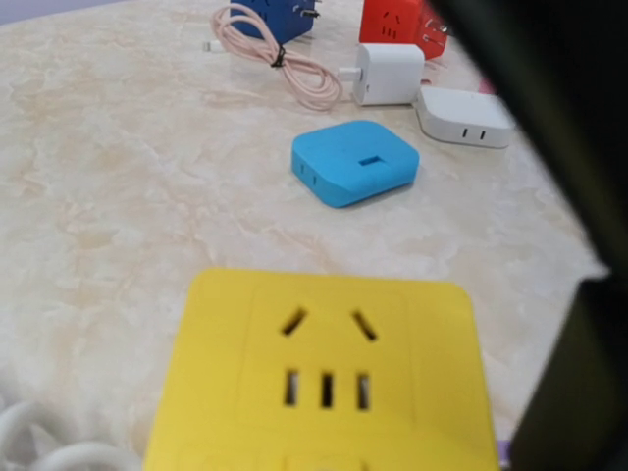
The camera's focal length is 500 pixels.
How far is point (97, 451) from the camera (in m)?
0.14
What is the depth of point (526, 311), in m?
0.22
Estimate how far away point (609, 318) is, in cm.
6.2
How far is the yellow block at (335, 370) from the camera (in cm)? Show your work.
Real size ≈ 5.5 cm
Edge pixels: (170, 370), (482, 370)
Apparent size = 482 − 170 = 312 px
Distance from the camera = focal length × real size / apparent size = 500 × 5.5 / 312 = 8.8 cm
